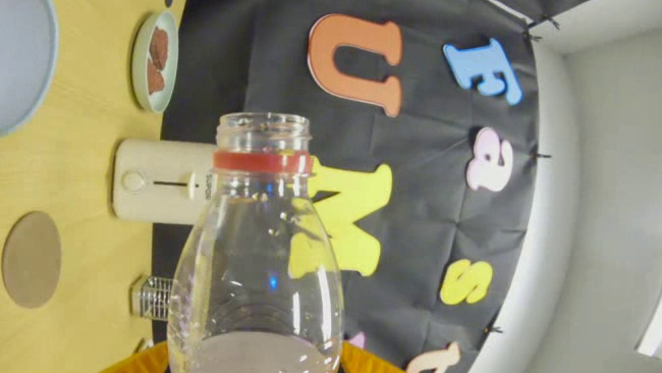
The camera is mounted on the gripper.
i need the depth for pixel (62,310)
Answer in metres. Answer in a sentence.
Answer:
The range from the camera to pixel (62,310) is 0.241 m.
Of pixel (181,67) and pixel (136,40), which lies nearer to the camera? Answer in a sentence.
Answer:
In this photo, of pixel (181,67) and pixel (136,40), the one closer to the camera is pixel (136,40).
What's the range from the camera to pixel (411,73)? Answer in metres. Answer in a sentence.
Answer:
The estimated depth of pixel (411,73) from the camera is 0.975 m.
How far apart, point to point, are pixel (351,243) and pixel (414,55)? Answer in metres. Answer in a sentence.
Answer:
In the real scene, pixel (351,243) and pixel (414,55) are separated by 0.693 m, point to point.
